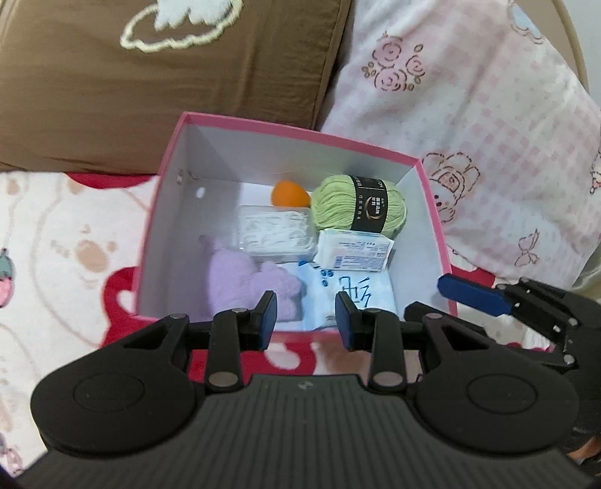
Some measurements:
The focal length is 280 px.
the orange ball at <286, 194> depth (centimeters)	32.3
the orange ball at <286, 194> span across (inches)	1.2
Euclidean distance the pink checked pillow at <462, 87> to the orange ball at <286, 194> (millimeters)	255
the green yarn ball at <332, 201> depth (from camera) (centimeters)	30.7
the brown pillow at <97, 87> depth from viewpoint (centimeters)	22.7
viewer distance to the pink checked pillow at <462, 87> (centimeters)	26.5
